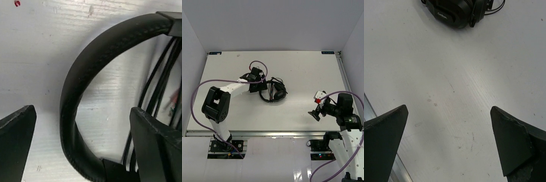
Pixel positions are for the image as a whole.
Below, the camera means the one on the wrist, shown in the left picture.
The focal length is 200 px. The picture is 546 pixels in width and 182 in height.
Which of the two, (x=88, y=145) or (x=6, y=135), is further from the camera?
(x=88, y=145)

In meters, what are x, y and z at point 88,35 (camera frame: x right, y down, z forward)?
(-0.002, -0.045, 0.164)

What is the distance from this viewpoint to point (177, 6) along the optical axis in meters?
0.17

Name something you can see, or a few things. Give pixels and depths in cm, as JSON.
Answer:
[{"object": "headband", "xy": [82, 91], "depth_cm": 13.5}]

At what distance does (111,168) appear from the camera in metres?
0.20

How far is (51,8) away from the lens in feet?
0.49

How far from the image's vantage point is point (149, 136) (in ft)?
0.34

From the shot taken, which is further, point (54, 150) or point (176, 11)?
point (54, 150)

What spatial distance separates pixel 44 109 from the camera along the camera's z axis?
17.8cm

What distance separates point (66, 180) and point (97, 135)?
5.9 cm

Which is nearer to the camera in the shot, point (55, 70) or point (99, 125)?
point (55, 70)

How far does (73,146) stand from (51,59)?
7.4cm

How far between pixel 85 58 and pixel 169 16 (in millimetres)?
58

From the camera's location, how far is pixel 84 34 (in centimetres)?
16.3

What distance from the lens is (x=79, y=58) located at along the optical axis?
0.14m

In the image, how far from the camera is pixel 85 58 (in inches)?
5.27

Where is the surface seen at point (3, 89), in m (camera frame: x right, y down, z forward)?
(-0.071, -0.001, 0.163)

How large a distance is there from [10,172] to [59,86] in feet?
0.27
